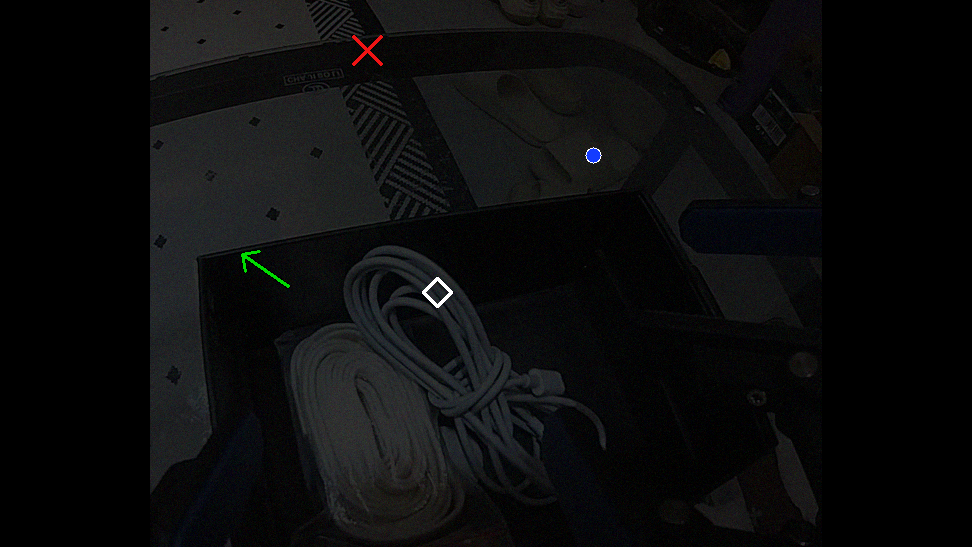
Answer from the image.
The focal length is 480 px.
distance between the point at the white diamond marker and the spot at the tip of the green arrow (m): 0.07
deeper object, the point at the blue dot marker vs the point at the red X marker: point at the blue dot marker
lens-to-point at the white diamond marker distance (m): 0.18
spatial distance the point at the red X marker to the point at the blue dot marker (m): 0.67
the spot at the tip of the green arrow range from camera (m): 0.14
